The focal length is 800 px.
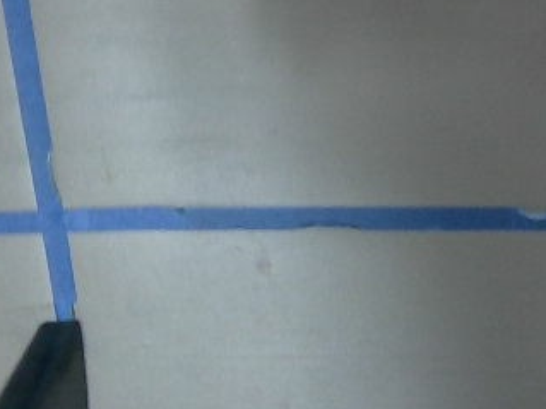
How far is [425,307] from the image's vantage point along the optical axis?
1.018 feet

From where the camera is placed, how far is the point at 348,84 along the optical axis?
278mm

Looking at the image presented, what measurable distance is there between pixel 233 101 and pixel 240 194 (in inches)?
1.41

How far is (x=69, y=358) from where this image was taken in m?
0.134

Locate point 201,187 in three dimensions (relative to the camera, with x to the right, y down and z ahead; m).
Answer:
(-0.027, -0.007, 0.299)

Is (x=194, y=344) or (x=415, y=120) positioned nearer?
(x=415, y=120)

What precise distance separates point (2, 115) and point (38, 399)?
198 mm

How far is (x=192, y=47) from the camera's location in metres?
0.278

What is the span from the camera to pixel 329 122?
0.284 meters

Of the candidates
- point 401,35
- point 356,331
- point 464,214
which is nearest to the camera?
point 401,35

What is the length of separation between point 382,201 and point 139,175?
0.091m

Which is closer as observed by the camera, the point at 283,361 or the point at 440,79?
the point at 440,79

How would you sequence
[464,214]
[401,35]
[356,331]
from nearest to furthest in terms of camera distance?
[401,35] < [464,214] < [356,331]

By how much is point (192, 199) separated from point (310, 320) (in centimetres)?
6.7

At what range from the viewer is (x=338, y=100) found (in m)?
0.281

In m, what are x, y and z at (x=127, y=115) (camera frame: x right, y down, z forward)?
(-0.053, -0.033, 0.290)

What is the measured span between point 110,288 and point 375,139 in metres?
0.121

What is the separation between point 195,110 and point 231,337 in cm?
9.5

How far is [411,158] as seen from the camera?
0.287 m

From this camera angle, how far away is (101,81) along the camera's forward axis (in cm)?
28.6

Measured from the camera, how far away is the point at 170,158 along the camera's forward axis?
0.969 feet

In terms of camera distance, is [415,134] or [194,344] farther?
[194,344]

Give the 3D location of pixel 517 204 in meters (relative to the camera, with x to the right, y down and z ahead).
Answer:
(0.088, 0.000, 0.290)
